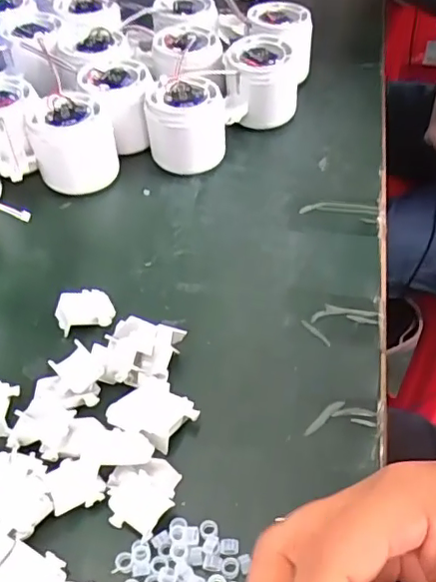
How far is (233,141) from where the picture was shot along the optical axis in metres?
0.498

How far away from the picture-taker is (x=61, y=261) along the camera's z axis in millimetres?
417

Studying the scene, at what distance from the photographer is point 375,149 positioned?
1.624 ft

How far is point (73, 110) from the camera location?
1.461 feet

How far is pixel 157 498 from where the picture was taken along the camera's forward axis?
0.891 ft

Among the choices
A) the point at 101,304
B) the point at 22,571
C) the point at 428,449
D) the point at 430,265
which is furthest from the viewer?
the point at 430,265

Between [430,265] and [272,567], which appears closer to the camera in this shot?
[272,567]

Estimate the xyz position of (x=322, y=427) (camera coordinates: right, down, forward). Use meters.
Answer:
(0.058, 0.077, 0.307)

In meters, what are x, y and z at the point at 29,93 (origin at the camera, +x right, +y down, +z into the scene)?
(-0.136, -0.139, 0.461)

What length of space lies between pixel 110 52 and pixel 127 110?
0.231 ft

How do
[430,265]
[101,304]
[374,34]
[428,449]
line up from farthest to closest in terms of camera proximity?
[374,34], [430,265], [428,449], [101,304]

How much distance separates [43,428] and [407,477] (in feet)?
0.656

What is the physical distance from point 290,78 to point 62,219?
0.217 m

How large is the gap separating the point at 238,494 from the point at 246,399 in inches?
2.35

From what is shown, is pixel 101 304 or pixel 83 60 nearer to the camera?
pixel 101 304

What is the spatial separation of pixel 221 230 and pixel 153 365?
0.468 feet

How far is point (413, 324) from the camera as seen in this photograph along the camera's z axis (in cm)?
102.6

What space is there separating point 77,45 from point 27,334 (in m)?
0.264

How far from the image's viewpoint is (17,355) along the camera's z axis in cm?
35.6

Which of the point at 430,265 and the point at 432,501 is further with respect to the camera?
the point at 430,265

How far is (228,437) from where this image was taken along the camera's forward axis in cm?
30.7

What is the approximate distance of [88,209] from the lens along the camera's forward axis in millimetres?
449

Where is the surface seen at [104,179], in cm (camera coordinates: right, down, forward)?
(-8.4, -8.0, 46.0)
